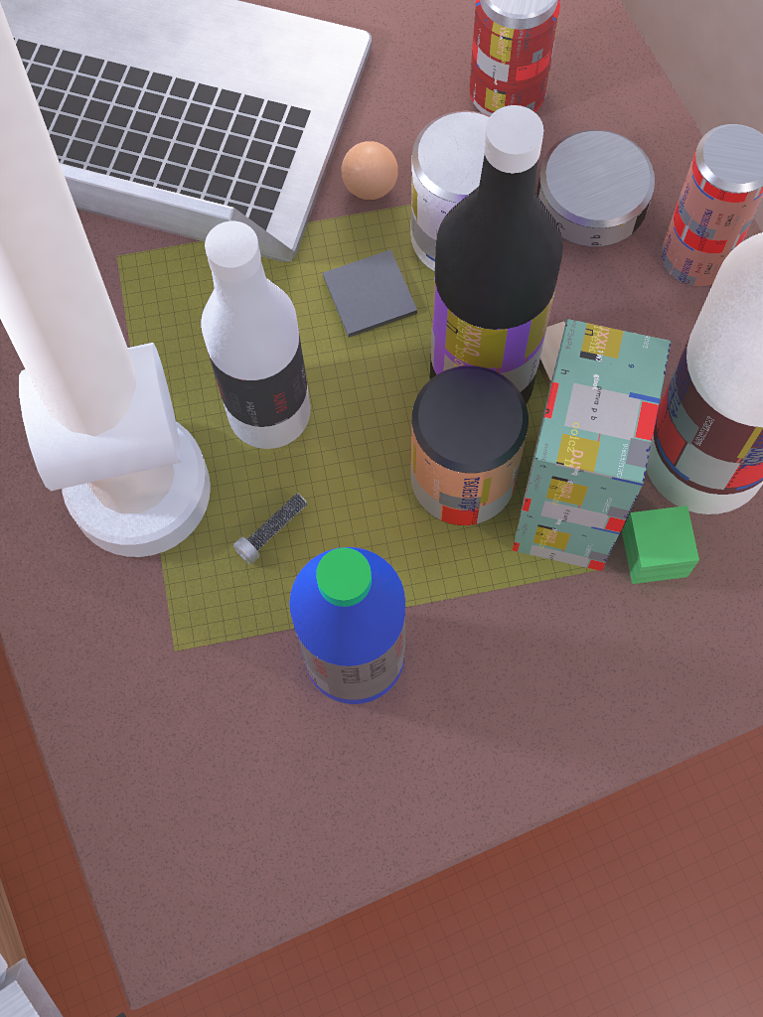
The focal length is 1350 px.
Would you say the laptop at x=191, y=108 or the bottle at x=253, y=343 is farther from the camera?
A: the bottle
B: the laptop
B
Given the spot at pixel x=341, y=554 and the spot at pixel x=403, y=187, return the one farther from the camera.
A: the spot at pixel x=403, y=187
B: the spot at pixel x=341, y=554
A
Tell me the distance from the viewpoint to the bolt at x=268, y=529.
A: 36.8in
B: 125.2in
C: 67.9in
A
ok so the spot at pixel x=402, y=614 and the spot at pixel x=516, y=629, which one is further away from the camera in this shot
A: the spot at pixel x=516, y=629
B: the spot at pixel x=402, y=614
A
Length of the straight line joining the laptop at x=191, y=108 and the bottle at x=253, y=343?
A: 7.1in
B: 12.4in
B
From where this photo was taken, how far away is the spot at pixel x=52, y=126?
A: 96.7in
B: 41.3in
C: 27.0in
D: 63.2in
B
